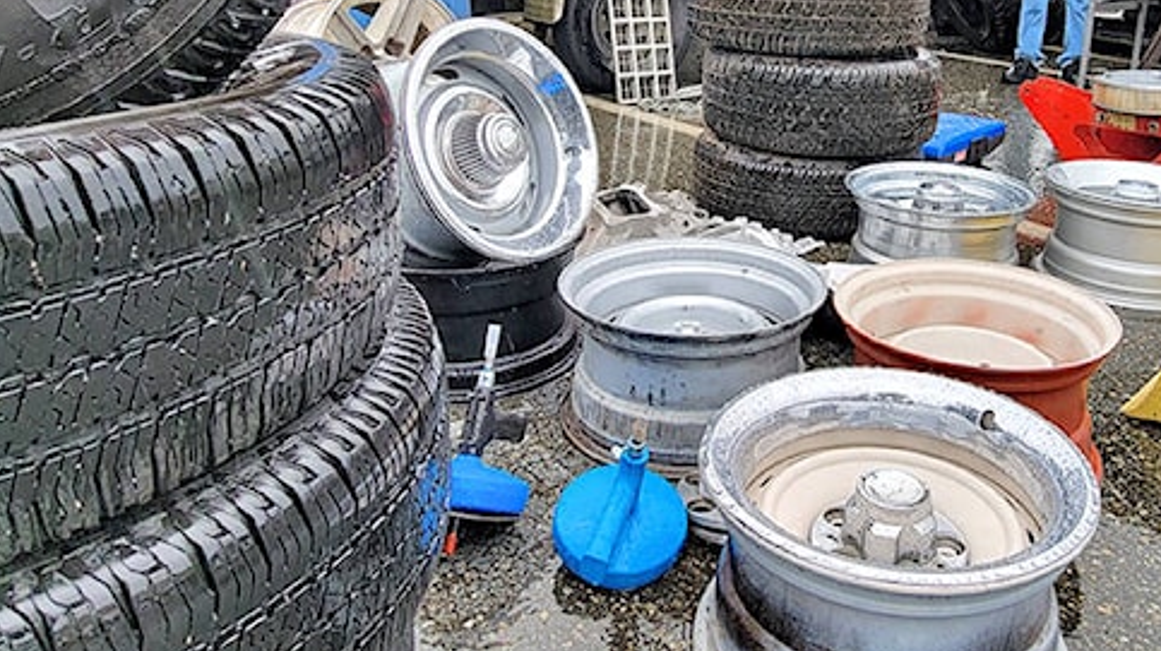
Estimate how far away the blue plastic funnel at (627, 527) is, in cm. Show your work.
Edges: (626, 445), (626, 592)
True size ≈ 25.3 cm
Apparent size = 592 − 445 = 147 px
Focal length ≈ 970 px
Depth = focal length × true size ÷ apparent size = 970 × 25.3 ÷ 147 = 166.9 cm
